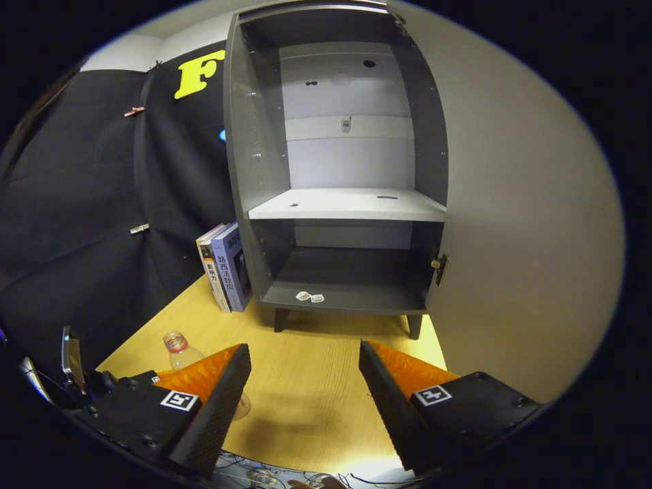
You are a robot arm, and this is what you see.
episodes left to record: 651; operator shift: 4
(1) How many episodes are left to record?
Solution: 651 episodes
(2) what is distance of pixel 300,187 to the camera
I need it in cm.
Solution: 55.8 centimeters
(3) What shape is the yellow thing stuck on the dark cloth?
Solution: The letter F
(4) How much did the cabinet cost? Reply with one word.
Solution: Unknown
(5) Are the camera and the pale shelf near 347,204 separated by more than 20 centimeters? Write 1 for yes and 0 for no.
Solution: 1
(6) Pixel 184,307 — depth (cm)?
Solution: 57.2 centimeters
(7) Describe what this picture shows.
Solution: A gripper with black and orange fingers faces an open grey cabinet on a wooden surface, with some books and a bottle to the left.
